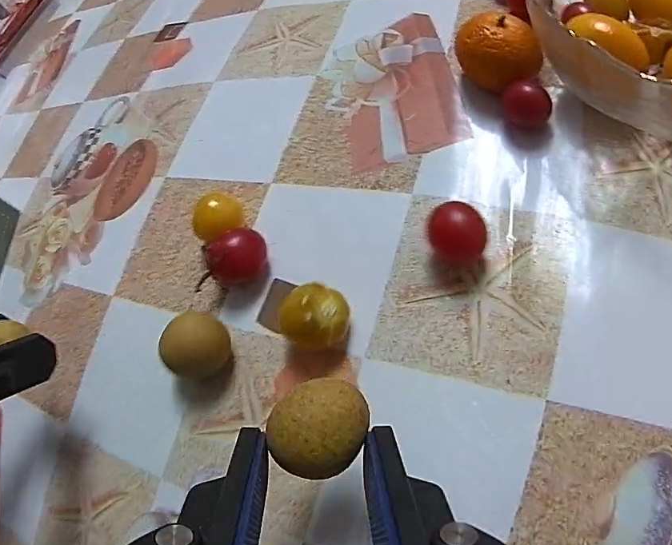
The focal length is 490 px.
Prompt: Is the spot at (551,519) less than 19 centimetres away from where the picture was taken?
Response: Yes

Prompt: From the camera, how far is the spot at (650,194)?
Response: I'd say 15.8 centimetres.

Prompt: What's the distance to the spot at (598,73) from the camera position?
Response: About 14.2 centimetres.

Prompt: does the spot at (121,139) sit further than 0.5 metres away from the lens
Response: No

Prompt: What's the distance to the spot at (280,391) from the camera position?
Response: The spot at (280,391) sits about 17.2 centimetres away.

